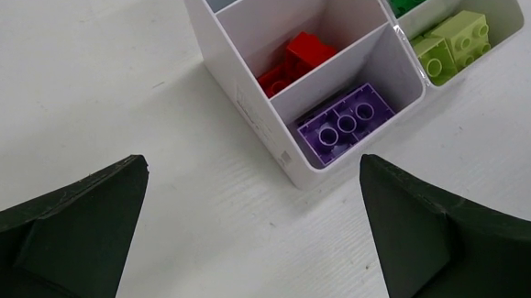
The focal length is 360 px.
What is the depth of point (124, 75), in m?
0.30
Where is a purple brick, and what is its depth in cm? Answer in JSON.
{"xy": [332, 129], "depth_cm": 24.3}
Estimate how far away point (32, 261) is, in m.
0.08
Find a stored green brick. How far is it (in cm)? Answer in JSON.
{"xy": [465, 31], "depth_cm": 24.7}
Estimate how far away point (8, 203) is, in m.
0.27
